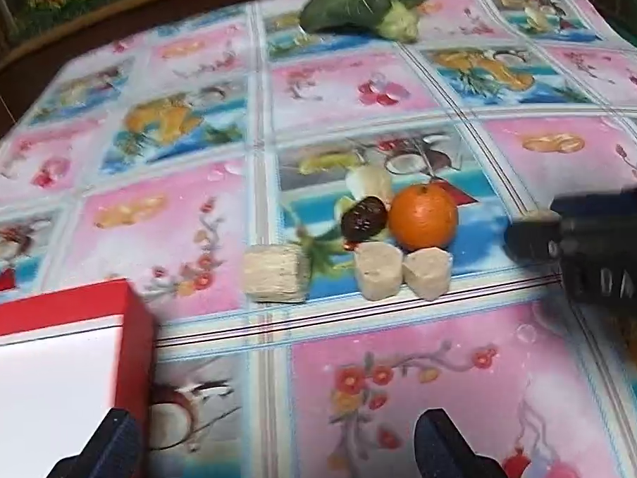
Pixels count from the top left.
Prompt: I need the width of the pale beige chunk at pixel <378, 261>. Report lengths in centimeters. Roughly is fine.
Response: Around 2 cm across.

Prompt: How far does the pale beige chunk at pixel <378, 261> sit from the orange at pixel <424, 213>, in centimeters? Roughly is fine.
Response: Approximately 3 cm.

